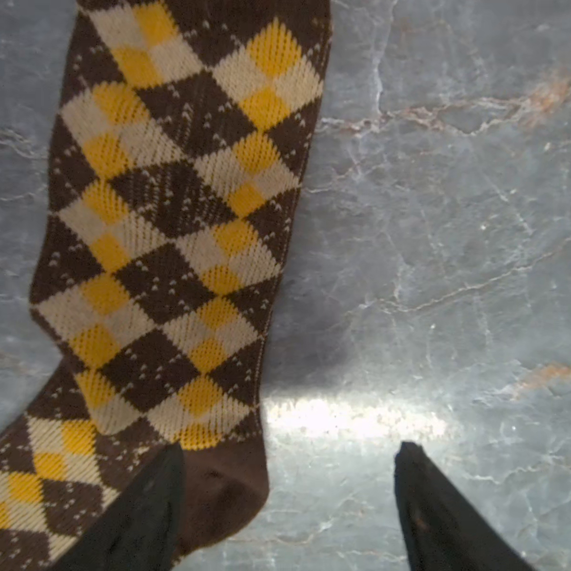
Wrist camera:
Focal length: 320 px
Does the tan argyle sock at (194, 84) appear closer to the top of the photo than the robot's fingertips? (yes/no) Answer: Yes.
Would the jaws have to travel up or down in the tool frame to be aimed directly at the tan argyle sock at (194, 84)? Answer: Up.
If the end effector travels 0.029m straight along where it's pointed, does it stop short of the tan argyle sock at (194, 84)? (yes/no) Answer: yes
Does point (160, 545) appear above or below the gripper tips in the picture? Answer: Below.
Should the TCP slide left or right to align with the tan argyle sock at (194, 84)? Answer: Left.
